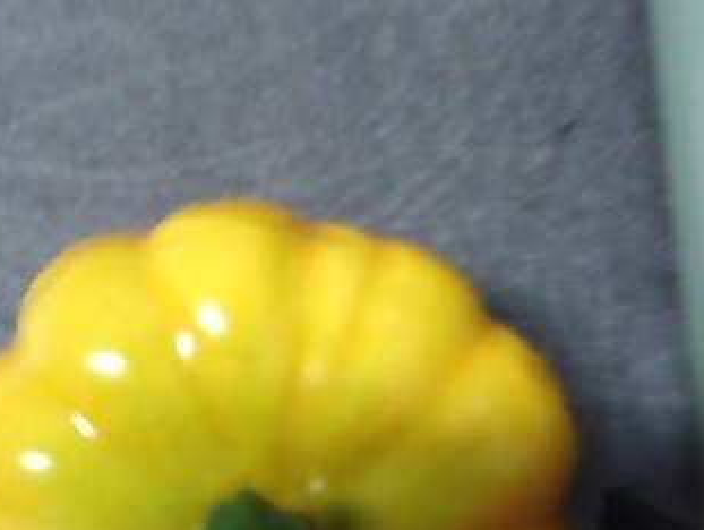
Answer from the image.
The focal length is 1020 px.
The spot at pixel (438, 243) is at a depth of 16.7 cm.
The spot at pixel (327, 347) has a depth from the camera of 10.0 cm.
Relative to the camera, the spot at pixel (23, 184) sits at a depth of 16.1 cm.
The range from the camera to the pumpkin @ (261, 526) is 9.0 cm.
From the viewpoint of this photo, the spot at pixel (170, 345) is 9.8 cm away.
